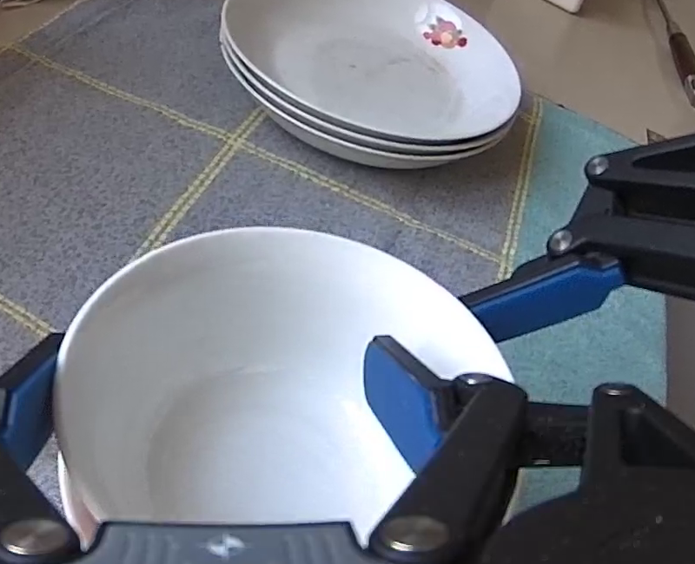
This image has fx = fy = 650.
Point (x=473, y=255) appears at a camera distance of 32.7 cm.
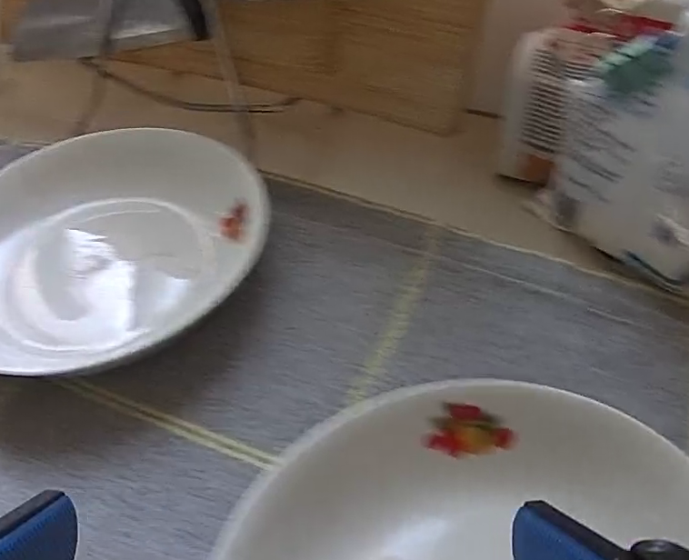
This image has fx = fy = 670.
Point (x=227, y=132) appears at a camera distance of 42.3 cm.
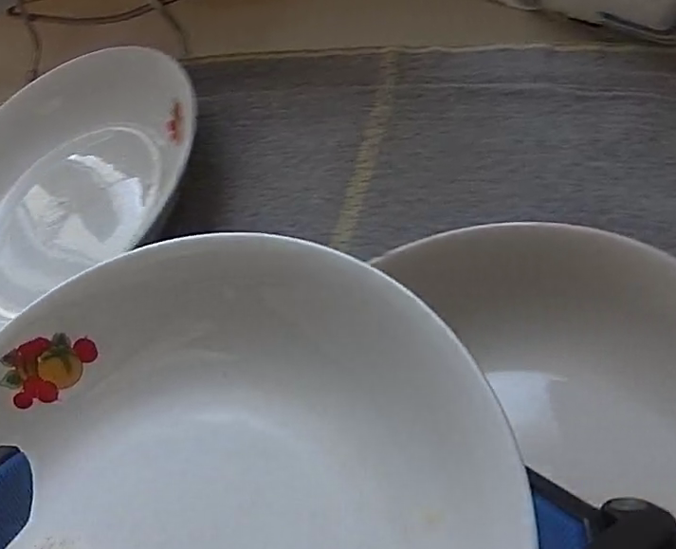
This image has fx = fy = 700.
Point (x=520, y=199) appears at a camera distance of 25.0 cm.
